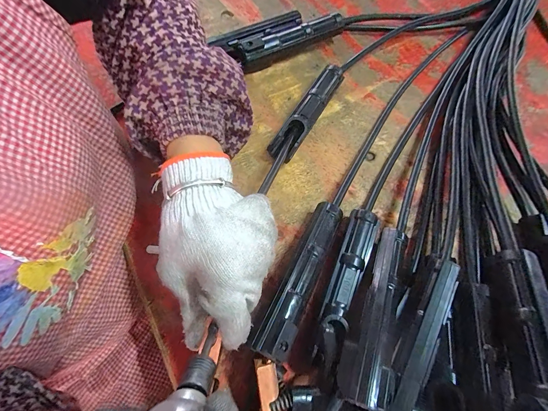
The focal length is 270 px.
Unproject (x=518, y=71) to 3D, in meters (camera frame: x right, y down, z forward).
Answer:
(0.365, -0.200, 0.406)

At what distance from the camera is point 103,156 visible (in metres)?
0.235

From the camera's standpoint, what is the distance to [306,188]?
0.321 metres

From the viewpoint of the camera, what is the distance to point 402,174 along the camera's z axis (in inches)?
13.15

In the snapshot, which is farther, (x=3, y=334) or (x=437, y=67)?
(x=437, y=67)

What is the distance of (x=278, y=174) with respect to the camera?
0.326m

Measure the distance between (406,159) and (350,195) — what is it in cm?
9.3

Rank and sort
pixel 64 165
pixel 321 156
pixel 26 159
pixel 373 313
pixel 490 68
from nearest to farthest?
pixel 26 159
pixel 64 165
pixel 373 313
pixel 321 156
pixel 490 68

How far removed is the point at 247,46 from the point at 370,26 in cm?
20.1

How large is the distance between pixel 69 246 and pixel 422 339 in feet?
0.909

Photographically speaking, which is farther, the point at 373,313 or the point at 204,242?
the point at 373,313

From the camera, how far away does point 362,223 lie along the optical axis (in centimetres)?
28.0

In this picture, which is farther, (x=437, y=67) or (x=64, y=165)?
(x=437, y=67)

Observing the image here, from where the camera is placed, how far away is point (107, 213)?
252 millimetres

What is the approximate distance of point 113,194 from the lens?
0.252m

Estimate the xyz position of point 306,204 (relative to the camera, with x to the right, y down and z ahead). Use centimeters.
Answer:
(3.8, -0.1, 31.3)

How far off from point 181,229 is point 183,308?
6.1 centimetres

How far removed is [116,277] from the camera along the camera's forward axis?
28.6cm

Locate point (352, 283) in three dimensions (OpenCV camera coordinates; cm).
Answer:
(7.3, 7.3, 25.4)

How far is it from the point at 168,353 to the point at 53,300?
0.103m

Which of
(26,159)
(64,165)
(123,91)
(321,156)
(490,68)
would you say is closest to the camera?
(26,159)

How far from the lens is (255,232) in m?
0.197

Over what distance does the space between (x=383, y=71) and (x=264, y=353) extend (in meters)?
0.400
